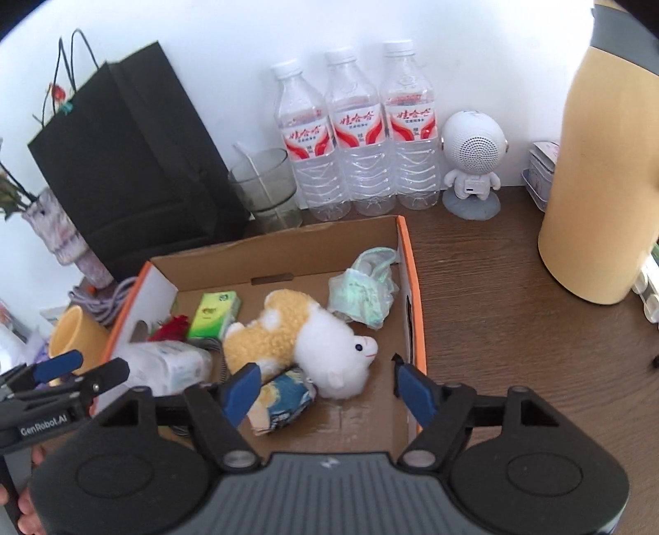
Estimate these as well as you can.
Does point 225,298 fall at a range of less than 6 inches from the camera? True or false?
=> False
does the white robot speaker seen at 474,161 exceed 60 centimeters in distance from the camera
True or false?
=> False
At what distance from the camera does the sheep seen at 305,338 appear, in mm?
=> Its depth is about 257 millimeters.
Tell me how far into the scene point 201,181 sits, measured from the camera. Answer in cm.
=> About 35.2 centimeters.
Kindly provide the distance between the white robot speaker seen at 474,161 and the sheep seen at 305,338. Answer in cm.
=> My estimate is 27.6 centimeters.
